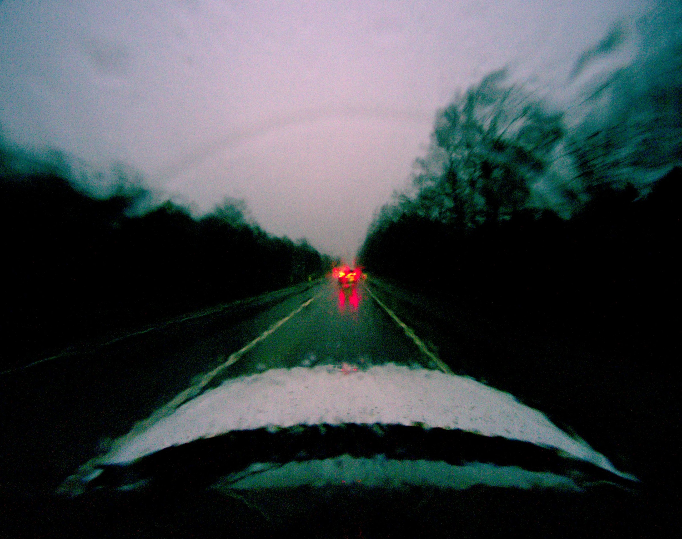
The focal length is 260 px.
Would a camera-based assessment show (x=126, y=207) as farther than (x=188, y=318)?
Yes

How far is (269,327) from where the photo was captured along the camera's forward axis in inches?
262

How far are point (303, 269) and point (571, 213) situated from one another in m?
34.7

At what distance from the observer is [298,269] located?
136ft

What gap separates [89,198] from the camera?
13809 millimetres

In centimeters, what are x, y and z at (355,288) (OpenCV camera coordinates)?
(86, 178, 2297)

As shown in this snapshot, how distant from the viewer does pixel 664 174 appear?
858 centimetres

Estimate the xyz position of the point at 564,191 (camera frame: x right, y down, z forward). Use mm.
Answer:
(9246, -3194, 10767)

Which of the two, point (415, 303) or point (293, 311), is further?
point (415, 303)

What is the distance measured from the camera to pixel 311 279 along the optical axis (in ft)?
128

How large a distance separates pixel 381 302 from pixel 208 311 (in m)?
7.18

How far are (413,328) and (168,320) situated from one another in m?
7.95

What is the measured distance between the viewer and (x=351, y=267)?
22.9 m

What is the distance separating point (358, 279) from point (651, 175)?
17.5 metres

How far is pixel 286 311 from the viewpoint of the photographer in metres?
8.78

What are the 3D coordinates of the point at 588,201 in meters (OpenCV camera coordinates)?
(9.36, -2.53, 9.84)

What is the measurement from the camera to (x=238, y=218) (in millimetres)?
32279

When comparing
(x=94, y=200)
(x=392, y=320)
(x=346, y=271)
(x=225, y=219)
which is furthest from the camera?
(x=225, y=219)

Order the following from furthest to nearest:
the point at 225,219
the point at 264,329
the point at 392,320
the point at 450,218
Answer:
1. the point at 225,219
2. the point at 450,218
3. the point at 392,320
4. the point at 264,329

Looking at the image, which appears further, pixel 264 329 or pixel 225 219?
pixel 225 219

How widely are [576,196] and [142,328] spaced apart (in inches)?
632

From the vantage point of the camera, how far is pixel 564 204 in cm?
1094

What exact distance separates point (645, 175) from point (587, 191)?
155cm
